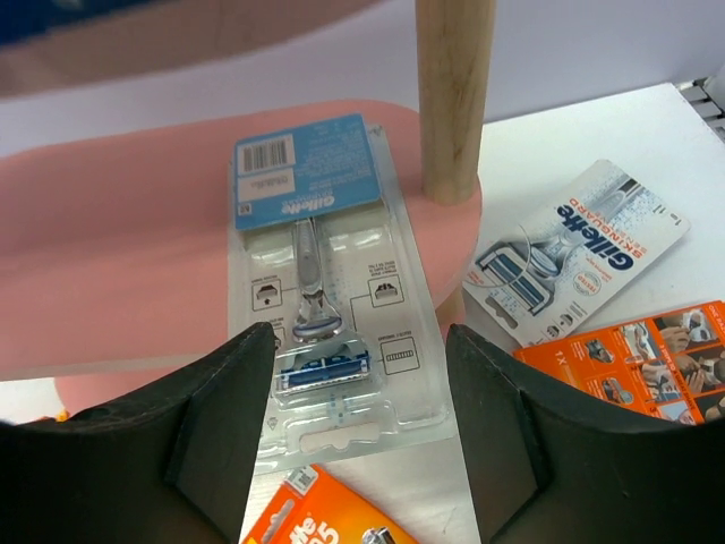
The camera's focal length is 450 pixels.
(1) does the point at (679, 283) sit further than 21 inches away from the lens
(Y/N)
Solution: N
(2) Does the wooden post at (453, 102) fall at a range of less than 20 inches from the camera? (Y/N)
Solution: Y
(3) In this image, which is closer: the point at (275, 221) or the point at (30, 263)?
Solution: the point at (275, 221)
(4) What's the distance to the point at (88, 343) from the camera position? Answer in inches.
Solution: 9.3 inches
(5) Quick one: depth of the point at (101, 246)? Answer in inches.
Solution: 10.6 inches
(6) Compute the norm of the vector from the point at (275, 221) to the wooden post at (453, 102). Answer in inches.
Solution: 4.2 inches
